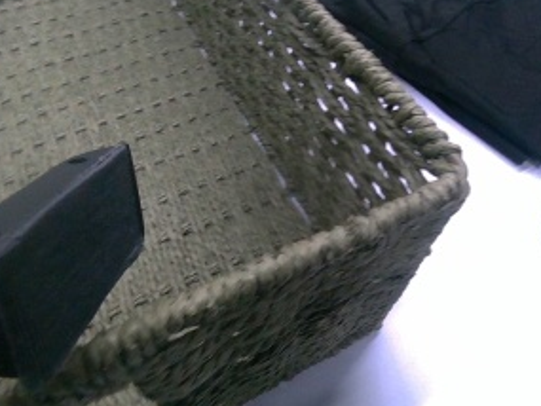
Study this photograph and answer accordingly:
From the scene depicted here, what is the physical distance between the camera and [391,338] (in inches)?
7.38

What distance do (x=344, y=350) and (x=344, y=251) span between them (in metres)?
0.116

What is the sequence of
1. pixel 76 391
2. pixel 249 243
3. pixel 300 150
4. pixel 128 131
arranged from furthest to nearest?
pixel 128 131, pixel 249 243, pixel 300 150, pixel 76 391

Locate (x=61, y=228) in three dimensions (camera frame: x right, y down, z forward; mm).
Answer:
(-33, 4, 70)

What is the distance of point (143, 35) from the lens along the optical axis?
0.319 metres

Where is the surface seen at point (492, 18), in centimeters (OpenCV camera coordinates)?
(17.2, -14.4, 30.0)

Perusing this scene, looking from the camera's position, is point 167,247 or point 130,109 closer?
point 167,247

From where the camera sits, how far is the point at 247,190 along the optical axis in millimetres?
235

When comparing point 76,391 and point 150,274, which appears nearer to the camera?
point 76,391

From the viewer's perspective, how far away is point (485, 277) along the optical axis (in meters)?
0.200

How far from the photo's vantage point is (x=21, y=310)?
0.203 ft

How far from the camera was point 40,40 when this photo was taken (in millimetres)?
318

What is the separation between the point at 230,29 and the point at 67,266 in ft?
0.607

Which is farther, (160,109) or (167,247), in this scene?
(160,109)

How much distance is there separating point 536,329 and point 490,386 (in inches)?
1.50

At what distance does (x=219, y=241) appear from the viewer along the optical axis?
218mm

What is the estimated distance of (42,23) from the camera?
0.330m

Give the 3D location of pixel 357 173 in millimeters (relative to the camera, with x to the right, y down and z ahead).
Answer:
(31, -10, 142)

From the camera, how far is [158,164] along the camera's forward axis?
9.84 inches

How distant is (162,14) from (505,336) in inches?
12.81

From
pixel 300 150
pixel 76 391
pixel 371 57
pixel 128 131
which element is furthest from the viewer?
pixel 128 131

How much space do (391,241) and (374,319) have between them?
8.1 centimetres

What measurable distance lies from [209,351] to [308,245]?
0.124ft
